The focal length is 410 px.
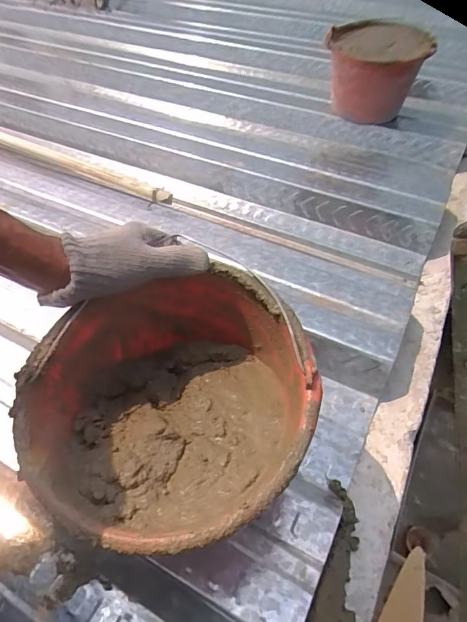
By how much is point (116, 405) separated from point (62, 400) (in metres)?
0.07

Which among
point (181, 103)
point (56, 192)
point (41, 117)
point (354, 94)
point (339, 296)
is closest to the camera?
point (339, 296)

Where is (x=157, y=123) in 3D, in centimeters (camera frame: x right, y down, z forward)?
(-18.0, -44.7, 97.7)

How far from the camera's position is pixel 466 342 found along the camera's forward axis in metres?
0.74

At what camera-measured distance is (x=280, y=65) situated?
4.082 feet

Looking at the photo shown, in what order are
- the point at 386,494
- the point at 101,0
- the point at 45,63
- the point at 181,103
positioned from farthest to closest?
1. the point at 101,0
2. the point at 45,63
3. the point at 181,103
4. the point at 386,494

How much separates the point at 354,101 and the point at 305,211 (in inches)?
12.21

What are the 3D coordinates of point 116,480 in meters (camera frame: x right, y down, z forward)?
(-0.093, 0.135, 0.326)

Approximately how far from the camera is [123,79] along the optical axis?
1.21 metres

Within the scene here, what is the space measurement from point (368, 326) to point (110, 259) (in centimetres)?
37.3

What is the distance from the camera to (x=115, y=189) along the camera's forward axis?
2.847ft

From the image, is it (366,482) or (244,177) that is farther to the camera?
(244,177)

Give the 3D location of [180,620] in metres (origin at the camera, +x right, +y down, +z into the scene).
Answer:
(-0.051, 0.299, 0.397)

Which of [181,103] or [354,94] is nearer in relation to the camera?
[354,94]

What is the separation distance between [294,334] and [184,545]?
0.589 feet

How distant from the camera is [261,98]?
107.1 cm

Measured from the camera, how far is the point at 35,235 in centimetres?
34.2

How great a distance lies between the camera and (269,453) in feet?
1.14

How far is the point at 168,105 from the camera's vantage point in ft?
3.70

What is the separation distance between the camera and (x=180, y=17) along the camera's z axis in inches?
59.85

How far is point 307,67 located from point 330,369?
1.10 metres

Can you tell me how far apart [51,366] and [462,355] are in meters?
0.71

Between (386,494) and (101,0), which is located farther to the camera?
(101,0)
